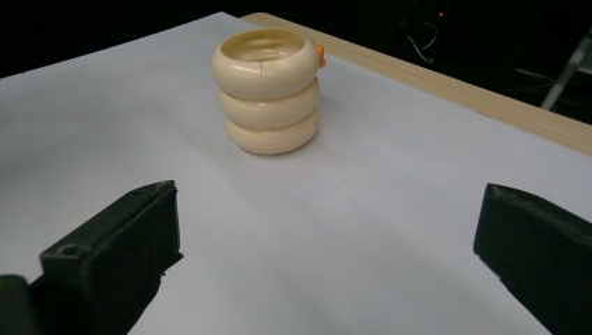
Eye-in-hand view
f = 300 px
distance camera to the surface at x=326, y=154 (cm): 31.3
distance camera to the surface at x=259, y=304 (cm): 20.8
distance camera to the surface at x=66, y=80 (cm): 46.9
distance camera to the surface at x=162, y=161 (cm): 32.0
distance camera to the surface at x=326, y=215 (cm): 25.8
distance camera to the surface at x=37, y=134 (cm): 36.9
